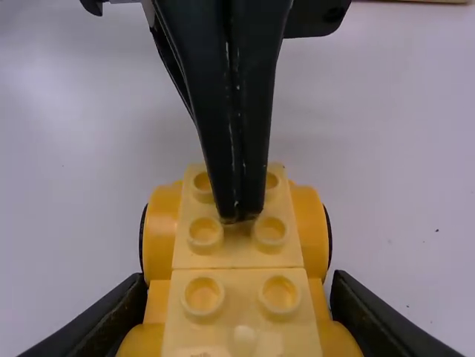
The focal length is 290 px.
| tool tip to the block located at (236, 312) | 2.9 cm. |
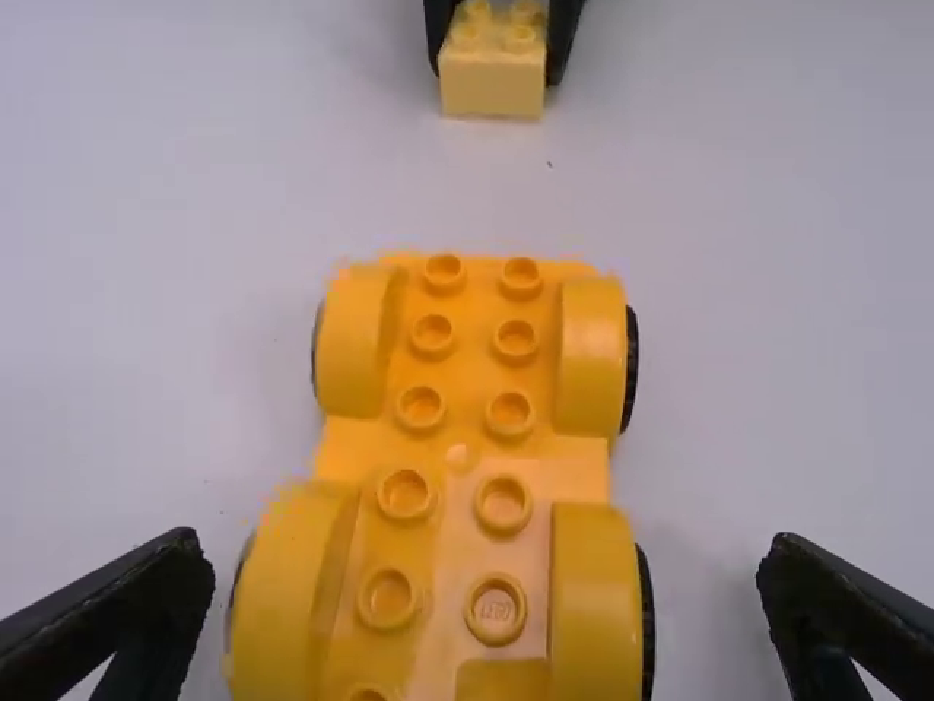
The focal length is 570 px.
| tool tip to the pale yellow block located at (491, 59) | 14.6 cm. |
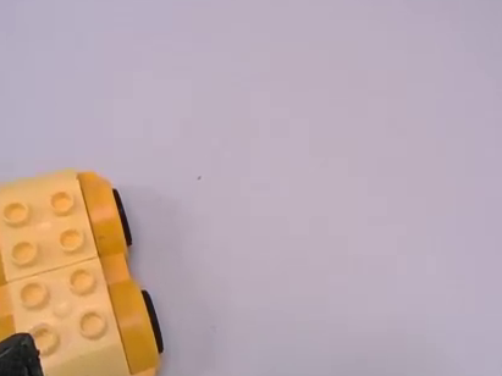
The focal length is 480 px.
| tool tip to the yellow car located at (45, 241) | 11.5 cm. |
